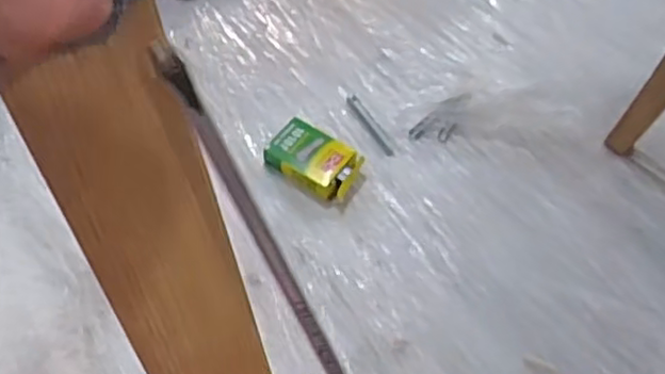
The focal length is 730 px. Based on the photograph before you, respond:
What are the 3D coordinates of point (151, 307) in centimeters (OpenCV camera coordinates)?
(-5.8, 3.8, 22.6)

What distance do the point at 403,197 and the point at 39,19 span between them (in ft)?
2.92

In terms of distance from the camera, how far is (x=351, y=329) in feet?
2.97

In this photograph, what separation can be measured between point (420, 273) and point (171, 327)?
0.73 meters

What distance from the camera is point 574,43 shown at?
118.7 cm

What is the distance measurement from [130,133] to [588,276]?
846 mm

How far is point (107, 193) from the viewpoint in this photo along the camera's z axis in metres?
0.20

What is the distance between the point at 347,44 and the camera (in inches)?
46.34

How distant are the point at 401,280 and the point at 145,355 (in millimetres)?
722

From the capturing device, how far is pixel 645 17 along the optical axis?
1.18 meters

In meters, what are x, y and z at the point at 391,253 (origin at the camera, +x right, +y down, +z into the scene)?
(0.076, 0.088, 0.965)

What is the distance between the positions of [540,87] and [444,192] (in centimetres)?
24.3

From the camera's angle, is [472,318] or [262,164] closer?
[472,318]

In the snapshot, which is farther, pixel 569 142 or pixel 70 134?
pixel 569 142

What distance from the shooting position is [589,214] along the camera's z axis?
99.3 centimetres

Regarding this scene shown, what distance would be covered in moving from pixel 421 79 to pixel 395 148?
0.13 m

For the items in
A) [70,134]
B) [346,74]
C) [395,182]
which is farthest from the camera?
[346,74]

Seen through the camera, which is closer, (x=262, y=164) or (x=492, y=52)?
(x=262, y=164)

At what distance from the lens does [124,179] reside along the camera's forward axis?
202 mm

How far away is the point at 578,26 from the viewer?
120.7cm

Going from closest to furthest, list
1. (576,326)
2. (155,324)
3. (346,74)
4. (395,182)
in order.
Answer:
(155,324)
(576,326)
(395,182)
(346,74)

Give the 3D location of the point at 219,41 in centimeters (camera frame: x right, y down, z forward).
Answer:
(-18.5, -23.5, 117.6)

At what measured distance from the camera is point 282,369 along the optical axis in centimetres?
88.4
